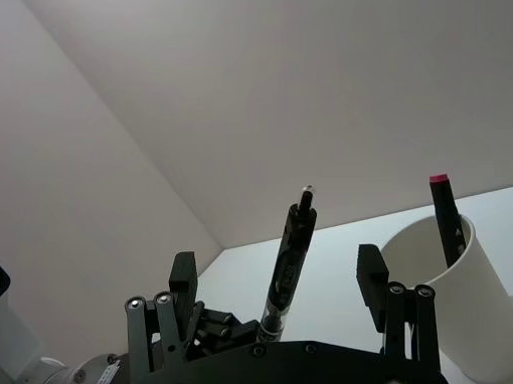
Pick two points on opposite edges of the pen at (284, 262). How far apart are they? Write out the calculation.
Physical span ~ 1.2 cm
Edge pixels: (275, 260), (302, 267)
Span in the image = sqrt((302 - 275)**2 + (267 - 260)**2) = 28 px
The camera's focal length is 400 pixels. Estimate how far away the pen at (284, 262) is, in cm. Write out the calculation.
Distance from the camera = focal length * physical span / span in the image = 400 * 1.2 / 28 = 17.1 cm
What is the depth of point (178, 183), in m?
0.995
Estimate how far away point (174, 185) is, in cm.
101.6
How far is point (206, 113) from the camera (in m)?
0.762
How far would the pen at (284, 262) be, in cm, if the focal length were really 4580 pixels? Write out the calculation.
Distance from the camera = focal length * physical span / span in the image = 4580 * 1.2 / 28 = 196.3 cm
